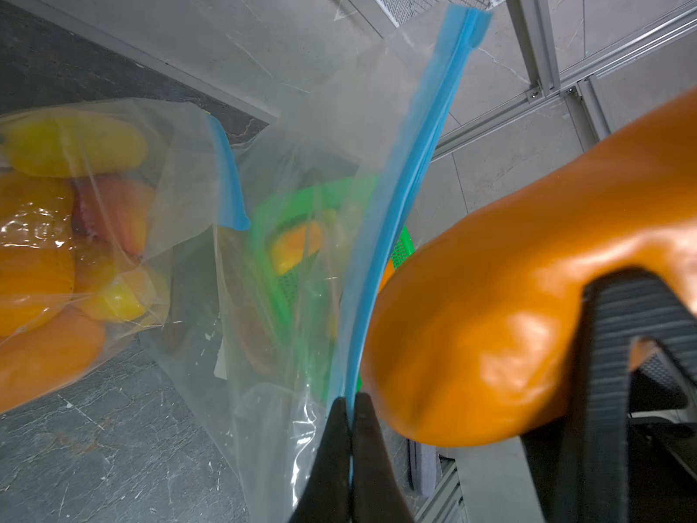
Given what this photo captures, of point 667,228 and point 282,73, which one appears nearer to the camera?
point 667,228

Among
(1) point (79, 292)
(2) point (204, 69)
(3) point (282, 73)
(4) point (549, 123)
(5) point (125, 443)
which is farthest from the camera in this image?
(4) point (549, 123)

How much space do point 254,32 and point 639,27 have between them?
67.9 cm

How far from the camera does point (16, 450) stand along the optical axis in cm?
23.8

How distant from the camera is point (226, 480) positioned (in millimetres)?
345

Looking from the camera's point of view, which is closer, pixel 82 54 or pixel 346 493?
pixel 346 493

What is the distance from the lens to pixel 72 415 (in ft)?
0.869

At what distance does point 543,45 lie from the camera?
474 mm

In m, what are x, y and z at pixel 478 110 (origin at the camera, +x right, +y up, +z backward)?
(0.302, 0.331, -0.665)

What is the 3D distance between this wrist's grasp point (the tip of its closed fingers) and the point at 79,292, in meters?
0.231

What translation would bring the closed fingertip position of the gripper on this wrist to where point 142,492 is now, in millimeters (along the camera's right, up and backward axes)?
(-198, -159, -192)

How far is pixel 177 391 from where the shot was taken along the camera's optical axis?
32.8cm

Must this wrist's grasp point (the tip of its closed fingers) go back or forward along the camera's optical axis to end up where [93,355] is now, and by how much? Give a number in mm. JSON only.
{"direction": "forward", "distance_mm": 133}

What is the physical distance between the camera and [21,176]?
199 mm

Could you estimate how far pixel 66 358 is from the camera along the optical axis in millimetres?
211

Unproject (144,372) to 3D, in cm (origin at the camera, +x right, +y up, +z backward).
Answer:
(-21.1, -10.7, -30.9)

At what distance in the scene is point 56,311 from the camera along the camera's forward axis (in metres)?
0.202

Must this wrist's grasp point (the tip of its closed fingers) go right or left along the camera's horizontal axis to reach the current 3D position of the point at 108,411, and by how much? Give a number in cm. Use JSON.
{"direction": "left", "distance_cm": 22.7}

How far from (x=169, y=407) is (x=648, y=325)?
38.5 centimetres

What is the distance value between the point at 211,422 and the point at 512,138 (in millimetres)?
781

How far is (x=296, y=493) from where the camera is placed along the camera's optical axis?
332 mm

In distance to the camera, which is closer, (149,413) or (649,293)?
(649,293)

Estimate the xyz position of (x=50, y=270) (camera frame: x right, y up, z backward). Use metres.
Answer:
(-0.196, -0.005, -0.195)

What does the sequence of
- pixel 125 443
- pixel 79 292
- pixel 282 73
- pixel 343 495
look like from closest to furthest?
1. pixel 343 495
2. pixel 79 292
3. pixel 125 443
4. pixel 282 73

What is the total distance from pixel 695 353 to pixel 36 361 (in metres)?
0.315

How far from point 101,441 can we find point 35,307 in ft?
0.512

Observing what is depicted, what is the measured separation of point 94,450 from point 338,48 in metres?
0.544
